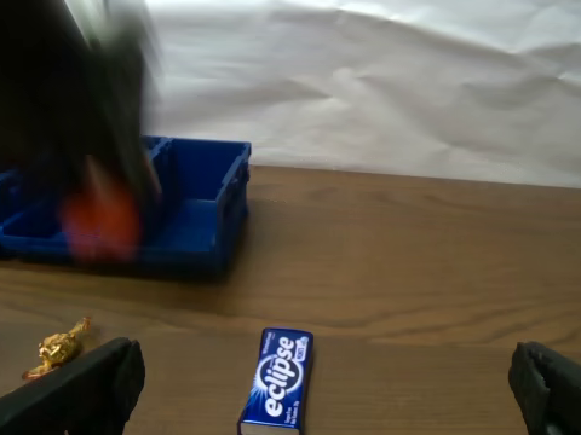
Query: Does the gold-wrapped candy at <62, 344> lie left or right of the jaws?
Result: left
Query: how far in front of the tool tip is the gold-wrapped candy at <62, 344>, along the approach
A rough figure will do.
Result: about 13 cm
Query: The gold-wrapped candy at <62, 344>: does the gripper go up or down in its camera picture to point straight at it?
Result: down
